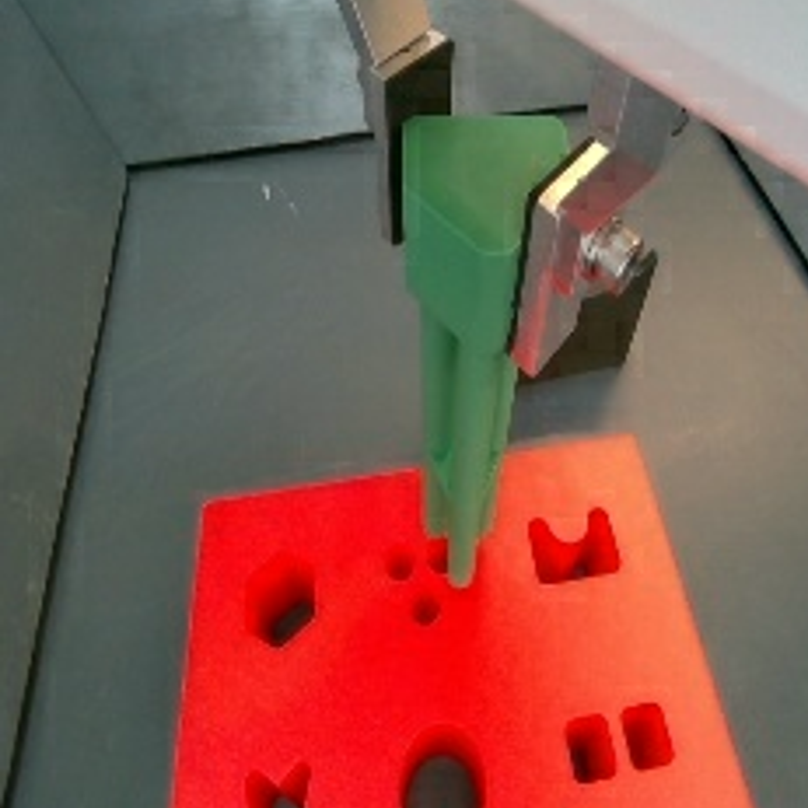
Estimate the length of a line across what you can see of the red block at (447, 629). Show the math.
Actual size ≈ 23.0 cm
Endpoints: (190, 629), (694, 629)
Apparent size = 694 - 190 = 504 px
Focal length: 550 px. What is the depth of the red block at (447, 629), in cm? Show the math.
Distance from the camera = focal length × actual size / apparent size = 550 × 23.0 / 504 = 25.1 cm
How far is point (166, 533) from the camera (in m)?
0.323
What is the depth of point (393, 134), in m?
0.135
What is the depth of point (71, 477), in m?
0.341
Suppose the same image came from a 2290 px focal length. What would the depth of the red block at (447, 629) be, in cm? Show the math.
Distance from the camera = focal length × actual size / apparent size = 2290 × 23.0 / 504 = 104.5 cm
